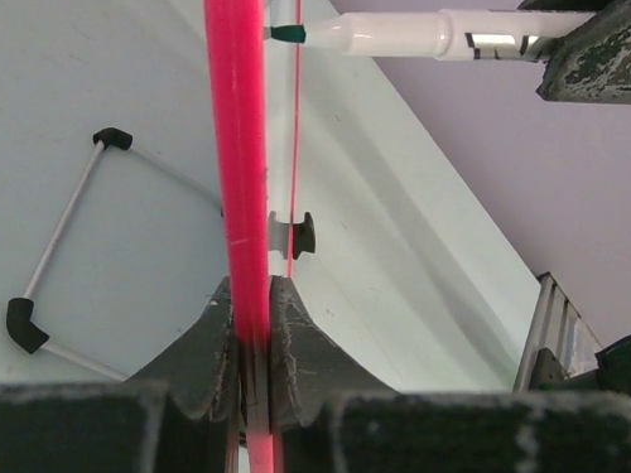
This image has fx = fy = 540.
[request] How far is the spot at pixel column 188, row 9 from me, looking through this camera?
[reply] 49 centimetres
[request] How far is the spot at pixel column 253, row 265 from me, looking through this camera?
[reply] 9 centimetres
[request] How far is the spot at pixel column 99, row 319 from me, looking through this camera?
[reply] 27 centimetres
[request] How far is the spot at pixel column 439, row 146 from me, looking through this camera?
[reply] 83 centimetres
[request] How far is the spot at pixel column 90, row 447 from me, looking through this camera?
[reply] 3 centimetres
[request] How far is the spot at pixel column 459, row 222 from me, looking through this camera?
[reply] 70 centimetres
[request] What is the depth value of the spot at pixel column 308, row 247?
[reply] 41 centimetres
[request] how far the spot at pixel column 439, row 146 from the spot at pixel column 90, row 447
[reply] 84 centimetres
